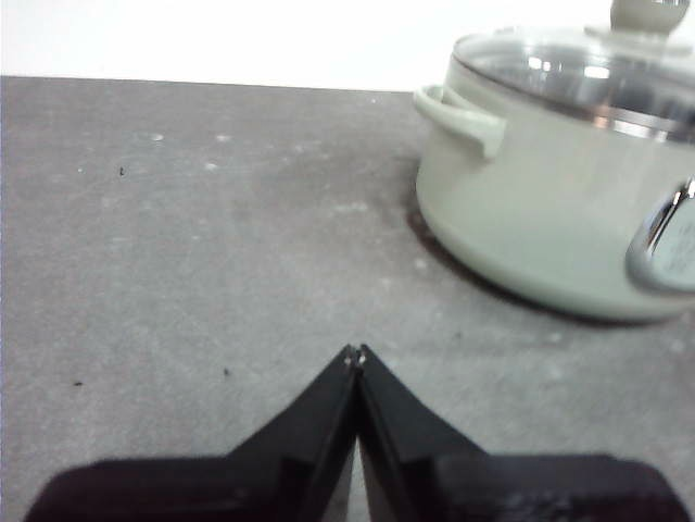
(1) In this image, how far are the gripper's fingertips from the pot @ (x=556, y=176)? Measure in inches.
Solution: 8
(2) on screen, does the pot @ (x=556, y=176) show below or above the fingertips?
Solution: above
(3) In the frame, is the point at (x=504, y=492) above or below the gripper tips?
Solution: below
